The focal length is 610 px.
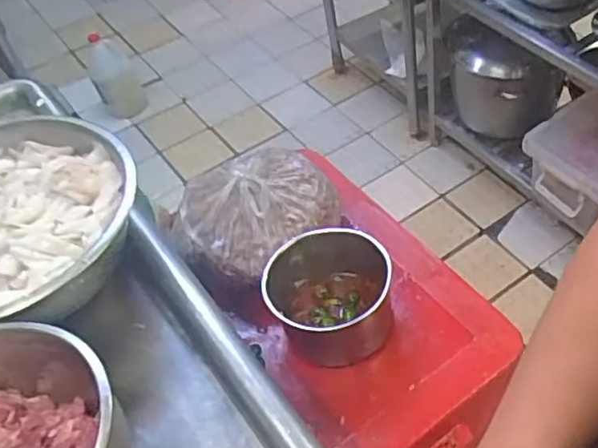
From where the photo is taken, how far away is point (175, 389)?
2.375 ft

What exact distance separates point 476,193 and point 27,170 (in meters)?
1.308

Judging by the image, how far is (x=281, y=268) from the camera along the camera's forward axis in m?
1.041

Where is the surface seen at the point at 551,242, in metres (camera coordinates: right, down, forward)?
(0.738, 0.053, 1.685)

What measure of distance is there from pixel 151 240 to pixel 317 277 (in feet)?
1.010

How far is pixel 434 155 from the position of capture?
6.548 feet

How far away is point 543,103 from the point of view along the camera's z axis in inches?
64.81

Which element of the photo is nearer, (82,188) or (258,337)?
(82,188)

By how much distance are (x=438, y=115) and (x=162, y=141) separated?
3.023 ft

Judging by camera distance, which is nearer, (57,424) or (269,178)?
(57,424)

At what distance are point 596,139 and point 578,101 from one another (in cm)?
12.0

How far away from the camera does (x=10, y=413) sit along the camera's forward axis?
0.673 m

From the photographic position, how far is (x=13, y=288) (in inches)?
28.49

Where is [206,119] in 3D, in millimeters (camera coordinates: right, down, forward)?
(-294, -352, 2278)

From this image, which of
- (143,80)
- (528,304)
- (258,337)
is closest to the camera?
(258,337)

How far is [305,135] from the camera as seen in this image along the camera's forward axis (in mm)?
2191

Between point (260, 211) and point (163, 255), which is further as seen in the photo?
point (260, 211)

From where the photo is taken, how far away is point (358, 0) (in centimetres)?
270.0

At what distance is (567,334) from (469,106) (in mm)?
1511

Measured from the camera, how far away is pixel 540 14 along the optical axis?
1.397m

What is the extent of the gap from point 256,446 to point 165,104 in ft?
5.919

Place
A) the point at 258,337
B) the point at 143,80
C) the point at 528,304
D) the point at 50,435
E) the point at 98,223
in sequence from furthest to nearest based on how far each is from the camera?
the point at 143,80, the point at 528,304, the point at 258,337, the point at 98,223, the point at 50,435

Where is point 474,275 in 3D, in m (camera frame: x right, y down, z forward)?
(0.491, 0.144, 1.647)
